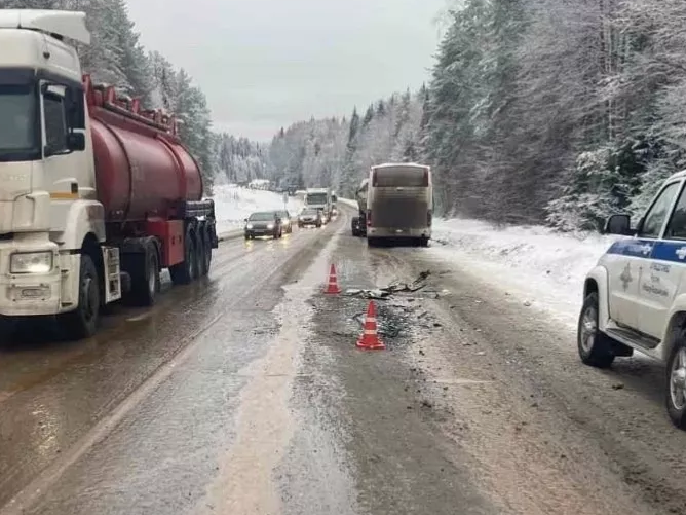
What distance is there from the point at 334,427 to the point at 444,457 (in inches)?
38.5

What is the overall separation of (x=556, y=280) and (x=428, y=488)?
48.8 feet

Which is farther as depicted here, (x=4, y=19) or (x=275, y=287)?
(x=275, y=287)

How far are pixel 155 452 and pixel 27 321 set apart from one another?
653 cm

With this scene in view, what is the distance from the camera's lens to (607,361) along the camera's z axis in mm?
9102

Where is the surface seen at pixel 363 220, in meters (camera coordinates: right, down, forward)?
(0.97, -1.89, 43.90)

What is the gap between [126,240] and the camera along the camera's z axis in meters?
12.9

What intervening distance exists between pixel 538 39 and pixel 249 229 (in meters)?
16.3

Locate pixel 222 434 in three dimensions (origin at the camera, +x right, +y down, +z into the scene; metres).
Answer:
(-0.89, 1.30, 5.86)

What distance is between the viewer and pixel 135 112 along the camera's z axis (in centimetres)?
1463

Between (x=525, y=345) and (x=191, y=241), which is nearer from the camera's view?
(x=525, y=345)

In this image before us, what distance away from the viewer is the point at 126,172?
12424 millimetres

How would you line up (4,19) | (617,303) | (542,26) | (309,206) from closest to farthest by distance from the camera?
(617,303) → (4,19) → (542,26) → (309,206)

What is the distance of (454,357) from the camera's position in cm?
939

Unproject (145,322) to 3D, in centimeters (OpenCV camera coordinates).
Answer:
(-288, 94, 1160)

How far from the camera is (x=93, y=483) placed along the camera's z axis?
15.6ft

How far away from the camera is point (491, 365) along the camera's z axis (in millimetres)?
8953

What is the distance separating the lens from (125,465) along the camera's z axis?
5108mm

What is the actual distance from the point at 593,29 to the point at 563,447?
32229 mm

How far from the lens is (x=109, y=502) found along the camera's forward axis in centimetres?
446

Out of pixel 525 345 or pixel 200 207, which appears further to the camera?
pixel 200 207

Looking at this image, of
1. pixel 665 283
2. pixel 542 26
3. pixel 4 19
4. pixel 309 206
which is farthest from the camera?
pixel 309 206

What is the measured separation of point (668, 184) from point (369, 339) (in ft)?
11.7
